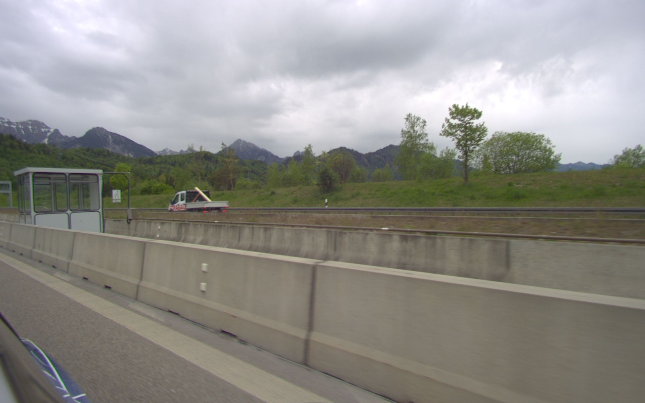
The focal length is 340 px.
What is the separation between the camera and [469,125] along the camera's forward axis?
90.2 feet

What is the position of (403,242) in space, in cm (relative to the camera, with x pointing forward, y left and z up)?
(660, -169, -80)

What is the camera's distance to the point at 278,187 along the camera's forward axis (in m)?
47.3

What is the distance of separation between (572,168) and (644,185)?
6.50 meters

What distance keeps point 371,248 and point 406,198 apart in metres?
22.3

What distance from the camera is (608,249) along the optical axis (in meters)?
4.66

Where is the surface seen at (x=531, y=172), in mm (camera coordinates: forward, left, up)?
(31945, -20365, 2583)

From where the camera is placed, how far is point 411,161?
125ft

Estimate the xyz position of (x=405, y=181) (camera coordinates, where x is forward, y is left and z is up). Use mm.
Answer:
(33790, -8871, 1820)

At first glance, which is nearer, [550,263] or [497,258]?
[550,263]

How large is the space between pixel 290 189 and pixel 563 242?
123 ft

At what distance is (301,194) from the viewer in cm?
3815

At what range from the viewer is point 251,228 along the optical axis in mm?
9455

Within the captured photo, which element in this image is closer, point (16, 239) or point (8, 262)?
point (8, 262)

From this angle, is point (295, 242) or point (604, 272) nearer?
point (604, 272)

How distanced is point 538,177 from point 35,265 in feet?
99.7

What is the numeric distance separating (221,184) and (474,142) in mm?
39216

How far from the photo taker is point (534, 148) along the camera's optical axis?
3359 centimetres

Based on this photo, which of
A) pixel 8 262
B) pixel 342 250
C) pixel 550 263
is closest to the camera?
pixel 550 263

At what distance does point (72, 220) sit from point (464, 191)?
82.6 feet

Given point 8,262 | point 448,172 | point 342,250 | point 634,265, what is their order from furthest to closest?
point 448,172, point 8,262, point 342,250, point 634,265

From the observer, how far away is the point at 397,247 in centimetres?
663

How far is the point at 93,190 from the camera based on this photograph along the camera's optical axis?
1398 centimetres
